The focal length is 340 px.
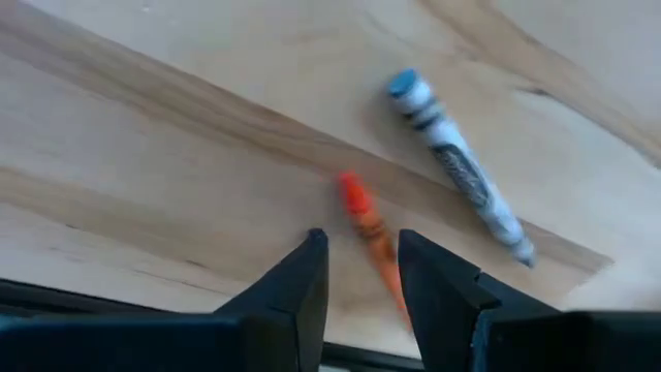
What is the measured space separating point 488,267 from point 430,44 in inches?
3.60

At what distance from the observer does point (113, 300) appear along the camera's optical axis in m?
0.124

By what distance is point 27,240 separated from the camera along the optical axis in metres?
0.102

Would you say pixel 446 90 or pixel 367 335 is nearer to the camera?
pixel 446 90

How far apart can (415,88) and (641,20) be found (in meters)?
0.054

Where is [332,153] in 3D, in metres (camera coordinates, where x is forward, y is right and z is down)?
(0.092, -0.001, -0.009)

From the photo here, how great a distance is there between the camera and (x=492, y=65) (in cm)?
8.0

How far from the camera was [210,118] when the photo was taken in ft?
0.271

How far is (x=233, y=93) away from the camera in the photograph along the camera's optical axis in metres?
0.079

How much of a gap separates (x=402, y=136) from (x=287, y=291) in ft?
0.166

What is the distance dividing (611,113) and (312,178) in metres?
0.085

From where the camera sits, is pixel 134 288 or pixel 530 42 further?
pixel 134 288

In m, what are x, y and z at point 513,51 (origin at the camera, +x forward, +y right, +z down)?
(0.079, 0.042, -0.032)

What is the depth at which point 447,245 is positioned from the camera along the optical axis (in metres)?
0.120

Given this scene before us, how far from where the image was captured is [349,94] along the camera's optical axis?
8.2cm

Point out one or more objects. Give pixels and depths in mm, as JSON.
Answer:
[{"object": "pale wooden table", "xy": [155, 155], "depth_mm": 88}, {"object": "thin orange wax crayon", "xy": [373, 233], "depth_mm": 111}, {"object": "grey-blue crayon", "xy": [461, 169], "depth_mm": 92}]

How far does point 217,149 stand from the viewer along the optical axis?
8.8cm

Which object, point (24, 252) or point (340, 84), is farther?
point (24, 252)
